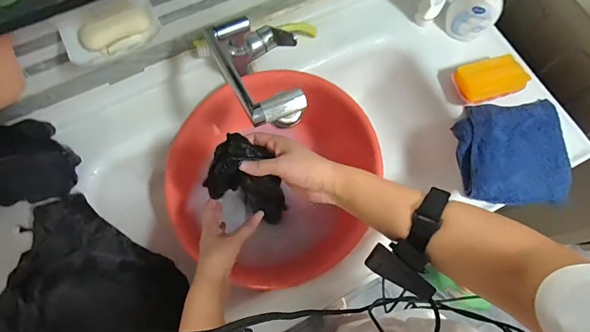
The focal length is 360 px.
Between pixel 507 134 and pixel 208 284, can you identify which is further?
pixel 507 134

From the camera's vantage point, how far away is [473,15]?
0.673 m

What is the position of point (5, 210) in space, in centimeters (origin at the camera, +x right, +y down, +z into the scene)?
(-46.9, 7.2, 57.4)

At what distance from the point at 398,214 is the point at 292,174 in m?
0.126

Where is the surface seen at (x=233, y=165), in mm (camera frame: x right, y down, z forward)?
(-76, -1, 442)

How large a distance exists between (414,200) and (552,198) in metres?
0.391

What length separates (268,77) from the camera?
25.11 inches

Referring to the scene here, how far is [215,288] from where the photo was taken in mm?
432

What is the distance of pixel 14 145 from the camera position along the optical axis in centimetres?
54.2

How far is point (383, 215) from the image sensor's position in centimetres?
39.5

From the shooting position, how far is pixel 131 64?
633mm

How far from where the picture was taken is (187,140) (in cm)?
65.1

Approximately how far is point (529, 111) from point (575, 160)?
148mm

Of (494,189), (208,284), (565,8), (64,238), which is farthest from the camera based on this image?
(565,8)

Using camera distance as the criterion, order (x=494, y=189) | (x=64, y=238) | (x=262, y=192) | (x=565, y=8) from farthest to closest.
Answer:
1. (x=565, y=8)
2. (x=494, y=189)
3. (x=64, y=238)
4. (x=262, y=192)

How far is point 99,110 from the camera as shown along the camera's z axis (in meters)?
0.681

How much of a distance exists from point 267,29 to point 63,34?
0.305m

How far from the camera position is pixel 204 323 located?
0.394m

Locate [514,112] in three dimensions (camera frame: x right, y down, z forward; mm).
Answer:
(393, -95, 660)

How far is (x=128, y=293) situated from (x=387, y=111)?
1.967 feet

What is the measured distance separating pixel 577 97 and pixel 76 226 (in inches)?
38.24

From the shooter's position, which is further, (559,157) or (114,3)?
(559,157)
